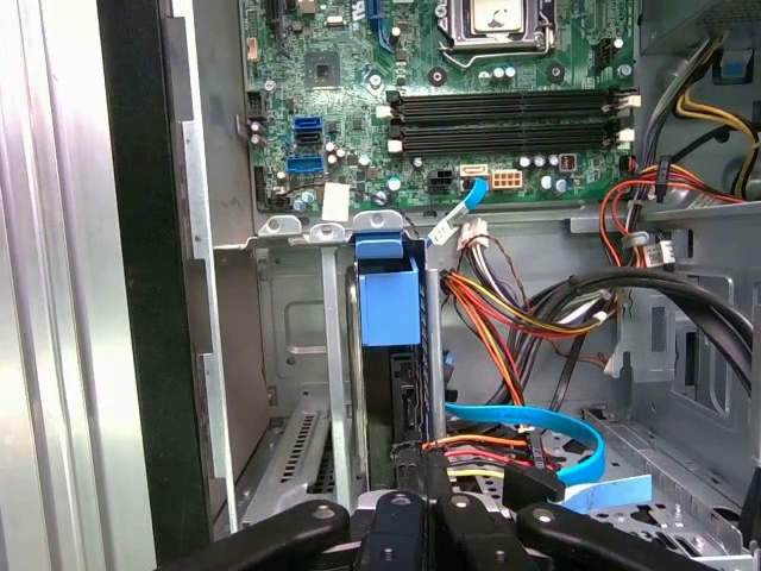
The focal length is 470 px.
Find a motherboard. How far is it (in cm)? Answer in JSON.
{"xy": [387, 101], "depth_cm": 28.8}
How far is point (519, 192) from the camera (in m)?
0.310
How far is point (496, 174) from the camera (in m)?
0.300
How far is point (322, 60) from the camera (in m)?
0.300
